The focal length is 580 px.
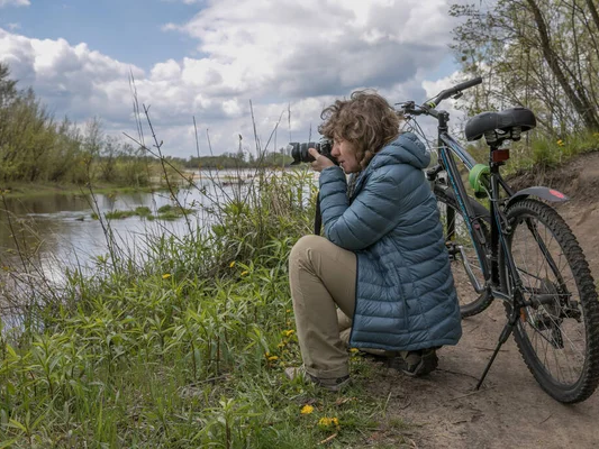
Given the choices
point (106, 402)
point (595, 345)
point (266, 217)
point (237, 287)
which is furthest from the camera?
point (266, 217)

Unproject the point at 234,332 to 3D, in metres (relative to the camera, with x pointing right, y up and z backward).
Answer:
(-0.33, -0.54, -2.89)

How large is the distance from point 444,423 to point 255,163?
10.2 ft

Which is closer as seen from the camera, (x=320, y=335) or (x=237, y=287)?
(x=320, y=335)

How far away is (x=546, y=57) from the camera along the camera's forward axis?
23.4 ft

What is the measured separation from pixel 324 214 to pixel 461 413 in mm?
924

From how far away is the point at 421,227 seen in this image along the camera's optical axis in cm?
222

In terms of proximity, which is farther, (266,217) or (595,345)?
(266,217)

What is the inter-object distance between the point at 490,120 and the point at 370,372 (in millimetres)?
1198

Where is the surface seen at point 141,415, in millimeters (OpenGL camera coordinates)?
(-577, -698, -2112)

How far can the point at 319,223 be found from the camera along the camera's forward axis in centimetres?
268

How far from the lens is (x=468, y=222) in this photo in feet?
9.23

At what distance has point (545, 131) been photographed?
7.46m

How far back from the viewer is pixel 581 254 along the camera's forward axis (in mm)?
1986

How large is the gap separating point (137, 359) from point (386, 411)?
4.02 feet

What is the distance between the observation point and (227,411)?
181 centimetres

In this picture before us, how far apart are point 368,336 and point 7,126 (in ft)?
87.7

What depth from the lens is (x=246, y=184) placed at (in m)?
4.71

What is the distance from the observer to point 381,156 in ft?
7.13

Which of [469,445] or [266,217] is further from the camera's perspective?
[266,217]

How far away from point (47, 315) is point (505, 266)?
290cm

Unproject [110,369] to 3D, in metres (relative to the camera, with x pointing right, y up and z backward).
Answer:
(-0.92, -0.71, -2.82)

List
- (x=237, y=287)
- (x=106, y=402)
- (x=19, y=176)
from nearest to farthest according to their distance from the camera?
1. (x=106, y=402)
2. (x=237, y=287)
3. (x=19, y=176)
